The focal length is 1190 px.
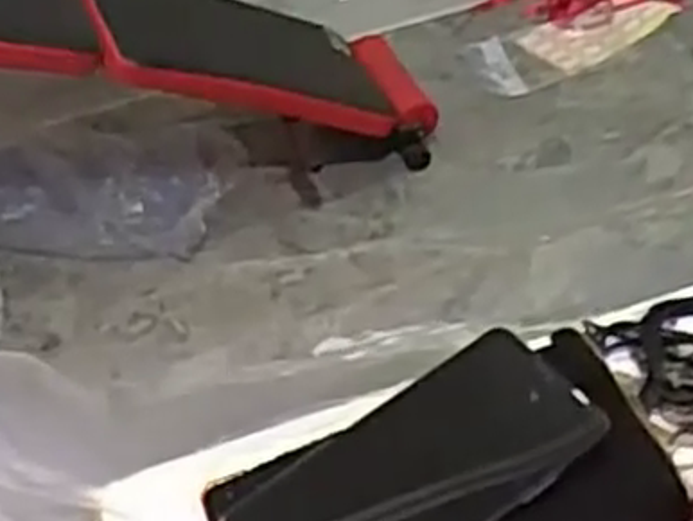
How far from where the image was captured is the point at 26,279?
187.0 cm

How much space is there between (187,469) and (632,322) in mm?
231

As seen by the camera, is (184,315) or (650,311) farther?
(184,315)

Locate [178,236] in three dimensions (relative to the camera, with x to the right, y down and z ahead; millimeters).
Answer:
(-254, -37, 1796)

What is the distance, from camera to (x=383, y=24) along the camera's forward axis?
2.136 m

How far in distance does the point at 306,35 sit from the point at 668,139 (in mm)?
607

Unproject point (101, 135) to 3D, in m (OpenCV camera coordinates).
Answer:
(-0.398, -0.203, 1.924)

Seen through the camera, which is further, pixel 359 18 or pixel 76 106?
pixel 359 18

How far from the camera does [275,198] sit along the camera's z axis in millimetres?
1856

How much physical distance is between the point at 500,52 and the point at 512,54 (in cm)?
2.4

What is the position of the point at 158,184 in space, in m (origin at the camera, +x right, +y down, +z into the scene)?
(-0.292, -0.119, 1.846)

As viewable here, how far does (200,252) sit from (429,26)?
2.123ft

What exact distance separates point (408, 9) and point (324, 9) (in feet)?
0.508

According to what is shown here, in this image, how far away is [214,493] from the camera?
53.5 cm

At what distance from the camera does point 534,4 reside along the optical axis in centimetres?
208.2

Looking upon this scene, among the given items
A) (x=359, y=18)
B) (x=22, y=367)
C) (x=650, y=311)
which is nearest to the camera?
(x=650, y=311)

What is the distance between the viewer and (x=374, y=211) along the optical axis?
69.89 inches

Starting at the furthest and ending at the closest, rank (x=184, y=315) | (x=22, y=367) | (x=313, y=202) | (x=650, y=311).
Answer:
(x=313, y=202), (x=184, y=315), (x=22, y=367), (x=650, y=311)

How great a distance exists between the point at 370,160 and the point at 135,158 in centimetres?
39.5

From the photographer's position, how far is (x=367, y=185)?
6.078ft

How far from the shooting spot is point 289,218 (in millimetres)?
1831

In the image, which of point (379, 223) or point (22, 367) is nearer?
point (22, 367)

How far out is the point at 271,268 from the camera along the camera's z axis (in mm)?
1744
